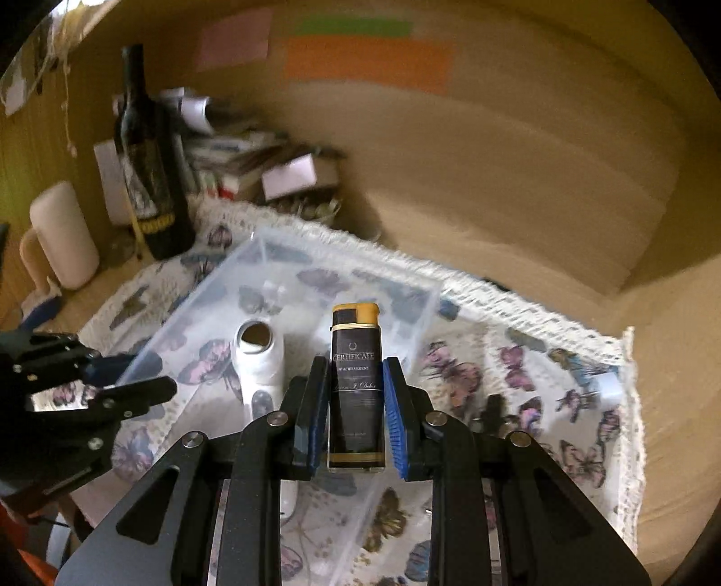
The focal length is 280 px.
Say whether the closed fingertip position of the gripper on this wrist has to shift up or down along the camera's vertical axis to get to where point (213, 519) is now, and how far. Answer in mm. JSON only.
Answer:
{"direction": "down", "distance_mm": 21}

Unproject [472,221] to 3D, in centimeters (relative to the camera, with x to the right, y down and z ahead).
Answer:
(14.9, -9.7, 31.6)

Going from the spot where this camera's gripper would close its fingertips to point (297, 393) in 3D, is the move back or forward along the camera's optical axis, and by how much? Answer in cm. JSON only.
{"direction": "back", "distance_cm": 3.5}

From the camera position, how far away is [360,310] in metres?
0.13

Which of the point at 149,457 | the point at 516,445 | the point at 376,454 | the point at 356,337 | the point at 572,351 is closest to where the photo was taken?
the point at 516,445

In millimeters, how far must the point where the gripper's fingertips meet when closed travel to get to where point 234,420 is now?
120

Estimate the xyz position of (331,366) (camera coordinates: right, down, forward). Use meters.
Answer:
(-0.009, 0.029, 0.117)

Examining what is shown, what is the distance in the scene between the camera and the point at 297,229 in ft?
0.97

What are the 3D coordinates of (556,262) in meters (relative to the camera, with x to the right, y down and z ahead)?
(0.265, -0.048, 0.291)

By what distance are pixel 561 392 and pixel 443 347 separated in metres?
0.14

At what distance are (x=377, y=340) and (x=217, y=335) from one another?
17.4cm

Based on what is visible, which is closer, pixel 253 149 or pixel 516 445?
pixel 516 445

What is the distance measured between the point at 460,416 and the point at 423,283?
0.11 metres

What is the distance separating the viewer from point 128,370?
125 mm

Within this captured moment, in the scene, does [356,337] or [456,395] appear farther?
[456,395]

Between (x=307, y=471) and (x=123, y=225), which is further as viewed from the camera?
(x=123, y=225)

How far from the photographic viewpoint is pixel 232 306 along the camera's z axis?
0.847ft

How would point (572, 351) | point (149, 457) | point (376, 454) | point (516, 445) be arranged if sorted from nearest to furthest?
point (516, 445) < point (376, 454) < point (149, 457) < point (572, 351)

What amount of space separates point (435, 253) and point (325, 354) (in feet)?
0.71

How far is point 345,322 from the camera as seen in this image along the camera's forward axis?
0.13 metres

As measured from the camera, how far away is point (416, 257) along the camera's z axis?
1.246ft

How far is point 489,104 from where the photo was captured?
217 millimetres

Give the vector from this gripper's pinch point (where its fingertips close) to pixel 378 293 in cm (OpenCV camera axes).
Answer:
(2.4, -4.2, 15.3)

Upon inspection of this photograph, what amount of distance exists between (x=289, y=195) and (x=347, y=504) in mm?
318

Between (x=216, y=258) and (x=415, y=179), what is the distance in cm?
25.5

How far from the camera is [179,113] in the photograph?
0.729 feet

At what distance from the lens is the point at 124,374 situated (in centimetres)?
12.3
